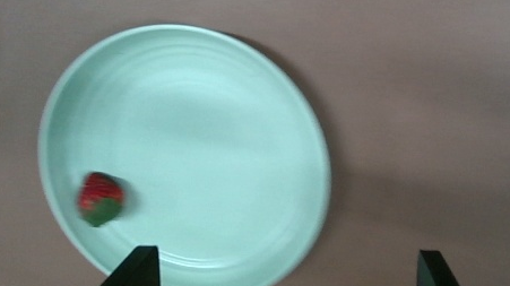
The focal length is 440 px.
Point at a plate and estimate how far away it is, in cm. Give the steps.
Location: (206, 155)
Endpoints: (47, 100), (321, 224)
Size in the image = √((321 - 47)² + (224 - 100)²) = 301 px
Actual size ≈ 20.1 cm
Distance from the camera = focal length · actual size / size in the image = 440 · 20.1 / 301 = 29.4 cm
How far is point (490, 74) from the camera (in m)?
0.287
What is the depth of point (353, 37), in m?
0.290
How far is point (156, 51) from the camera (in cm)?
29.4
